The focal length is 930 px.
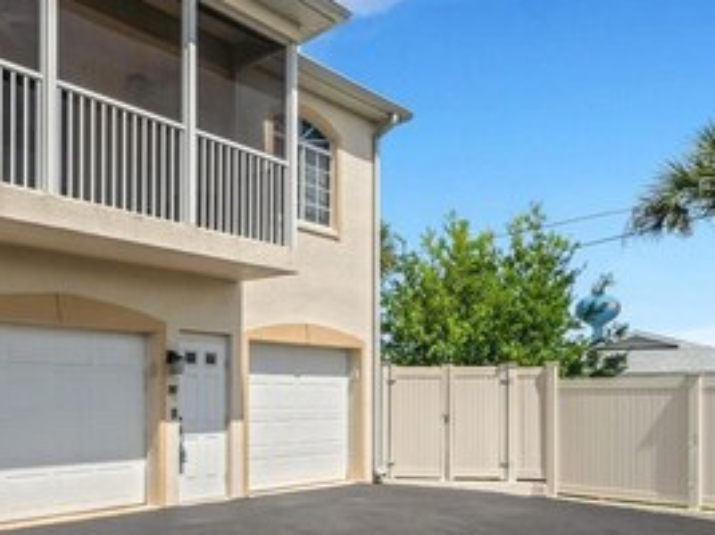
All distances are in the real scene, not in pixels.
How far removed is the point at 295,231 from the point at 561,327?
7.64 meters

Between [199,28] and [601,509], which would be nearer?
[199,28]

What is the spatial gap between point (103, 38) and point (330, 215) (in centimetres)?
477

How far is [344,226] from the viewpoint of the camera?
14495mm

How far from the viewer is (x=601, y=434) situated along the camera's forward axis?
14.4 metres

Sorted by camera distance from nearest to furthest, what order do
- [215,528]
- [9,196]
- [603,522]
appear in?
1. [9,196]
2. [215,528]
3. [603,522]

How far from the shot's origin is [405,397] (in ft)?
50.4

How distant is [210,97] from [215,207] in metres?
2.37

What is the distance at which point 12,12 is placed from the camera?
10181 mm

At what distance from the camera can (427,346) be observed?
17984 mm

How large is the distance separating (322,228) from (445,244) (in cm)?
489

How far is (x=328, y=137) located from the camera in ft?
47.0

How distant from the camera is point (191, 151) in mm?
9854

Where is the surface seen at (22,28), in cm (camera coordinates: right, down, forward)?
(-393, -285, 1039)

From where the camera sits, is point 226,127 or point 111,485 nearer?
point 111,485

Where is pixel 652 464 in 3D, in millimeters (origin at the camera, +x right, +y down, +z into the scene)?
(3873, 2646, 13935)

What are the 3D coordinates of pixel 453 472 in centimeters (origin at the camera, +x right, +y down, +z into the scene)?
(140, 314, 1514)

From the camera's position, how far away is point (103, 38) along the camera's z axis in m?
11.1

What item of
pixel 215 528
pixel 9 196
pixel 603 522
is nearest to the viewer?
pixel 9 196

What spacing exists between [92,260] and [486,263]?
32.8 feet

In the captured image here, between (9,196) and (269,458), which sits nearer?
(9,196)

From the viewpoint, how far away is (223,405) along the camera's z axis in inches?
473

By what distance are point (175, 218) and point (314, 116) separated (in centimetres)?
458
